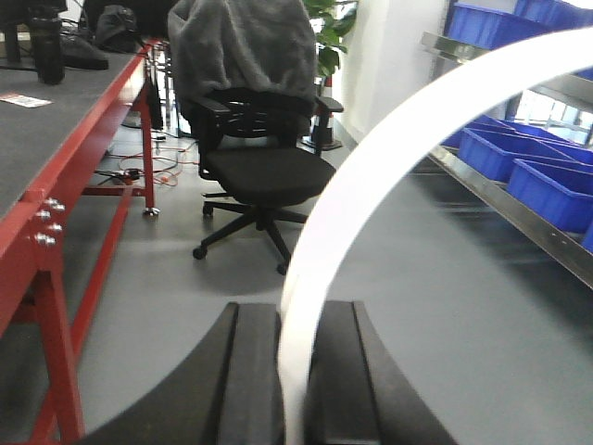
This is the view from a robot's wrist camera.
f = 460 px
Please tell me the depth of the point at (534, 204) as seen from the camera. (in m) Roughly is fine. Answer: 1.8
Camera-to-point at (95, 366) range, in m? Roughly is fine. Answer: 1.4
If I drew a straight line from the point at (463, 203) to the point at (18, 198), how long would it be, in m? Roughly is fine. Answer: 2.3
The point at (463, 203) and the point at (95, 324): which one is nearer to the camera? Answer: point at (95, 324)
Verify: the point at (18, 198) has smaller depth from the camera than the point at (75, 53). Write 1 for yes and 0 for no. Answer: 1
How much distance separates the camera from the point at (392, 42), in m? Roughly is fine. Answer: 2.5
